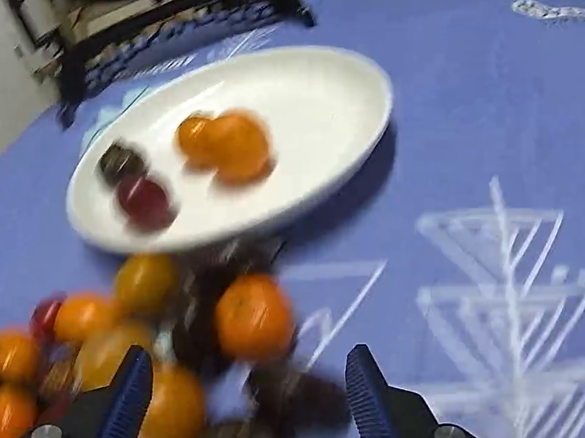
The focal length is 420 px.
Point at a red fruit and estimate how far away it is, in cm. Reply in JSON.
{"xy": [143, 199], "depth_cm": 26.4}
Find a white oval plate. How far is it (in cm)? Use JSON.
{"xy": [322, 100], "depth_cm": 33.4}
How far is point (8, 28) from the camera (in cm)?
123.9
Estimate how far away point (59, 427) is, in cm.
8.0
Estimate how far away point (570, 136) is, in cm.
22.3
